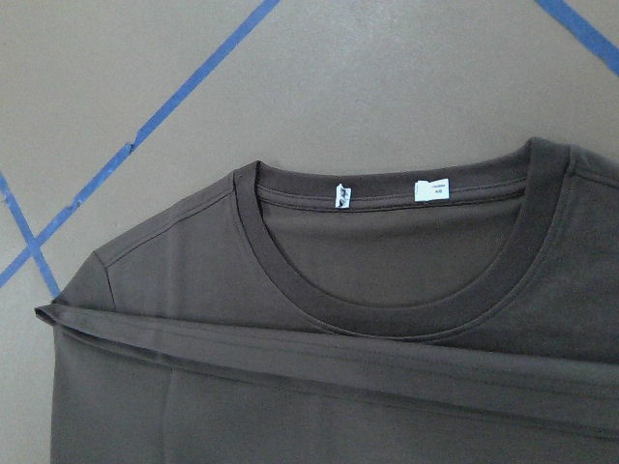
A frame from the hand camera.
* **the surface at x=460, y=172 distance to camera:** 26 centimeters
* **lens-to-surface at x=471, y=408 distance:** 24 centimeters
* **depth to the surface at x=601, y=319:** 23 centimeters
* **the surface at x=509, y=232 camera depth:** 25 centimeters
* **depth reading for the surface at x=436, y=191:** 26 centimeters
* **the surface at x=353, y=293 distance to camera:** 27 centimeters
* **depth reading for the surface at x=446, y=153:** 26 centimeters
